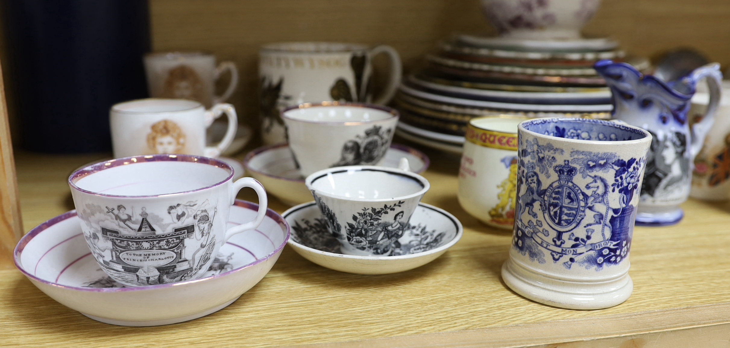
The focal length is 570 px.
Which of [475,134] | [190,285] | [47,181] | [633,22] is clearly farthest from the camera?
[633,22]

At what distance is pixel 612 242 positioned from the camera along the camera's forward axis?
0.47 m

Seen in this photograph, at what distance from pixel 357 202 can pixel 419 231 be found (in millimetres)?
116

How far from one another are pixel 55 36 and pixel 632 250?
78 cm

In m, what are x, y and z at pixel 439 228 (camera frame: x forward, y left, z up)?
(0.59, -0.08, -0.06)

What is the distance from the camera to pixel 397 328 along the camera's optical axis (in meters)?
0.44

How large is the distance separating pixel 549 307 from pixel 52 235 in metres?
0.44

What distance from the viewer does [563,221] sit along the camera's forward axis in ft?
1.51

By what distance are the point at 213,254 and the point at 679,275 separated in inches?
17.3

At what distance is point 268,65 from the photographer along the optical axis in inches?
32.9

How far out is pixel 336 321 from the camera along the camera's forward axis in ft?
1.48

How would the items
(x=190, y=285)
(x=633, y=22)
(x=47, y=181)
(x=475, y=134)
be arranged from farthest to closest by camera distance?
(x=633, y=22) → (x=47, y=181) → (x=475, y=134) → (x=190, y=285)

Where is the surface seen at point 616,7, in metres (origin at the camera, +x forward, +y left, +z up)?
(1.05, -0.47, 0.31)

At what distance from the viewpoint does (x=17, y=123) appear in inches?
34.7

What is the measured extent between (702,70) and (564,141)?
30 centimetres

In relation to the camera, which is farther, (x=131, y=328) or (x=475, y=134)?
(x=475, y=134)

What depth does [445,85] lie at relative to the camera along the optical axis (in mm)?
794

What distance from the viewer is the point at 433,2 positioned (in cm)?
101

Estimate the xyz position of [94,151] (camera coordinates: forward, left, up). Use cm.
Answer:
(87, 42, 3)

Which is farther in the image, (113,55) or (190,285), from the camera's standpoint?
(113,55)

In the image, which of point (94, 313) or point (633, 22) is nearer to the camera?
point (94, 313)

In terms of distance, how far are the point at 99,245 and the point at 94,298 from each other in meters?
0.05

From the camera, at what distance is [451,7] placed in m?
1.02
